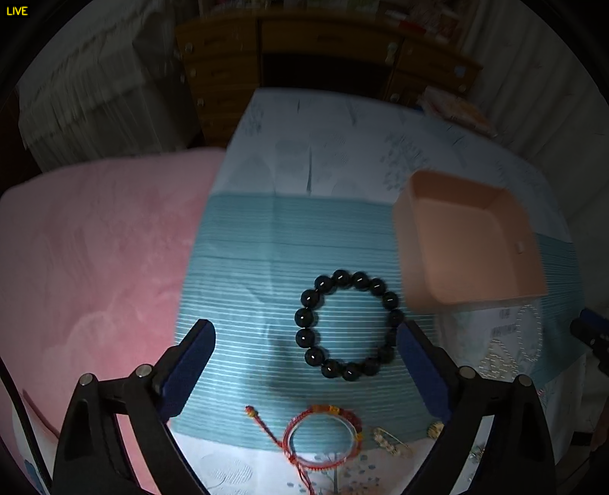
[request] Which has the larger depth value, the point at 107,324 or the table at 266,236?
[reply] the point at 107,324
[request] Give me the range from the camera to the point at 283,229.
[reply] 20.9 cm
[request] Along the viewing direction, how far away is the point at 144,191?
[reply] 36.8 cm
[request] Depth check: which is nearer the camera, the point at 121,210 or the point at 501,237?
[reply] the point at 501,237
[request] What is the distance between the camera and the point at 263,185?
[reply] 22.6 cm
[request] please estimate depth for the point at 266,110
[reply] 27.7 cm
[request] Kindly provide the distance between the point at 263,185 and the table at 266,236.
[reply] 5.9 cm
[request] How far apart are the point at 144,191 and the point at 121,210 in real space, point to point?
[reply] 6.0 cm
